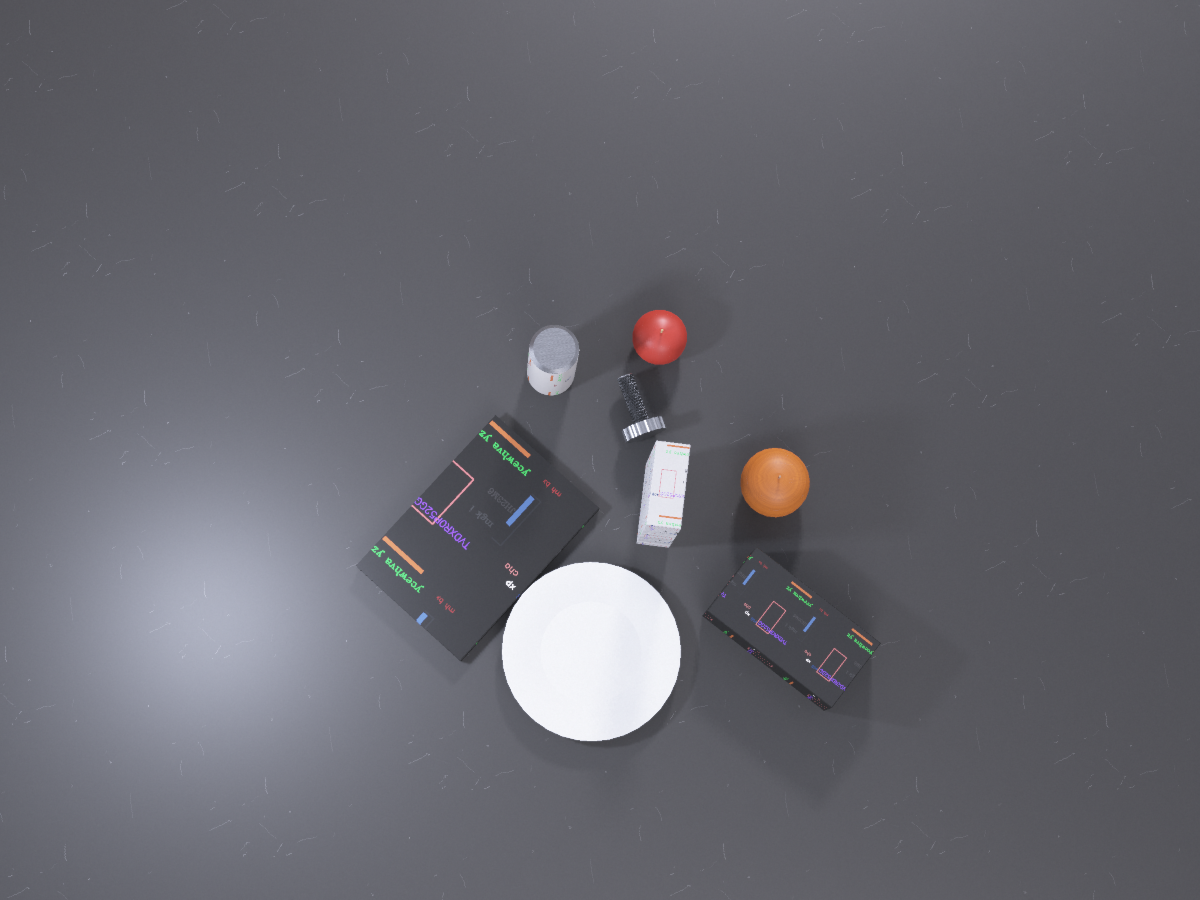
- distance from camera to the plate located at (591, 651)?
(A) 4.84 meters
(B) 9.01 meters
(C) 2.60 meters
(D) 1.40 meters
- C
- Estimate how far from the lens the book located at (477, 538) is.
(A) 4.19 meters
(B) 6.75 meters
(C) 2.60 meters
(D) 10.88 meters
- C
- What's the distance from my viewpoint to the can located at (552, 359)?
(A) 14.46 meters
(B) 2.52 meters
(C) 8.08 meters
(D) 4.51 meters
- B
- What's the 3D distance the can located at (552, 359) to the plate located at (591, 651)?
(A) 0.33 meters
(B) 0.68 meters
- A
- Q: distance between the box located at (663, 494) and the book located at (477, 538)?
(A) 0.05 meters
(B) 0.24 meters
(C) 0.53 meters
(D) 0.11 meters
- B
